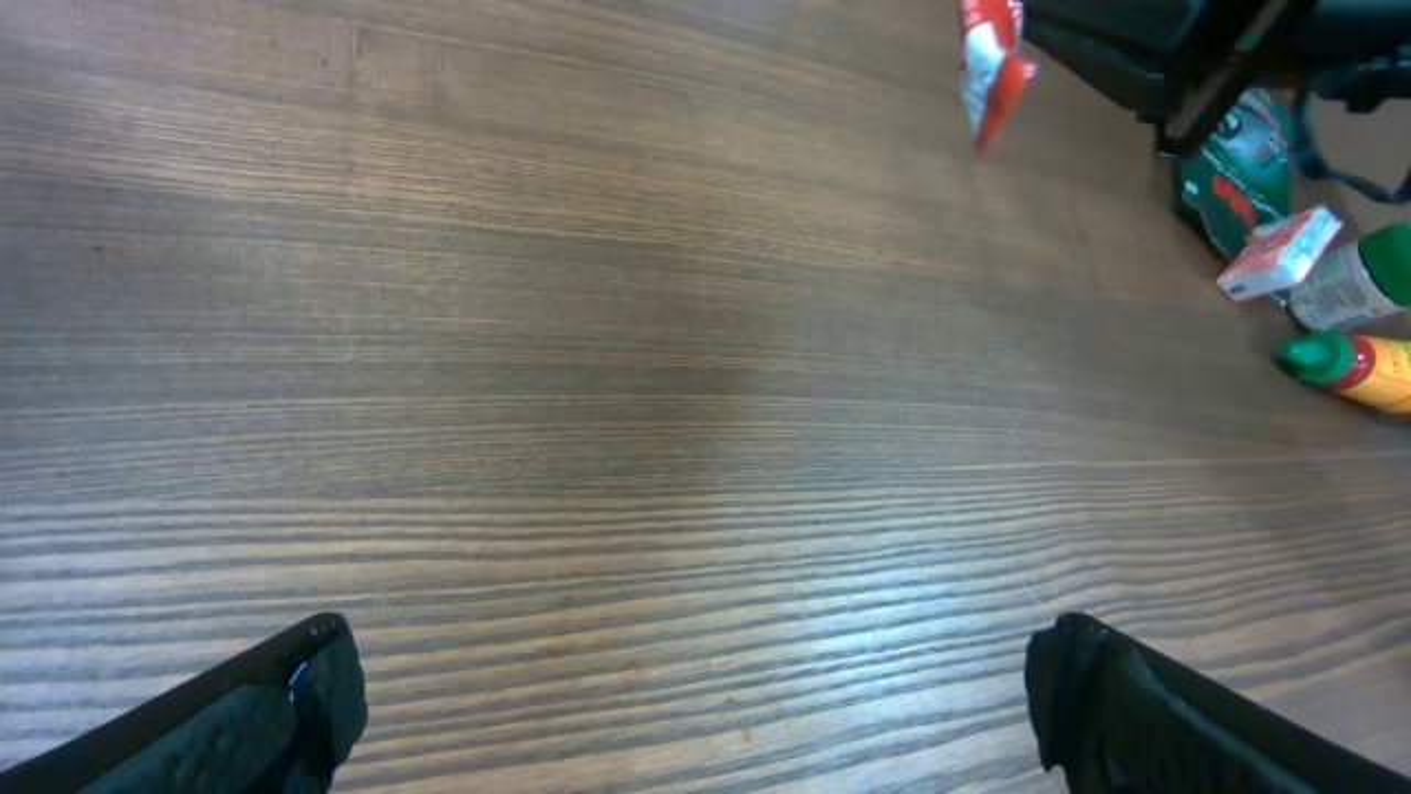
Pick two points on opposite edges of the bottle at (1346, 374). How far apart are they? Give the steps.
True span ≈ 4.8 cm
Edges: (1343, 396), (1352, 335)
Span in pixels = √((1352 − 1343)² + (396 − 335)²) = 62 px
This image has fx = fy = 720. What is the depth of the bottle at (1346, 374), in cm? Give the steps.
Depth = focal length × true span / span in pixels = 720 × 4.8 / 62 = 55.7 cm
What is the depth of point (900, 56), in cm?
50.0
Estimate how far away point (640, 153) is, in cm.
36.8
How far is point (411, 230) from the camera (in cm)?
30.1
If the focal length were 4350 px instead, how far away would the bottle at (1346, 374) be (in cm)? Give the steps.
Depth = focal length × true span / span in pixels = 4350 × 4.8 / 62 = 336.8 cm
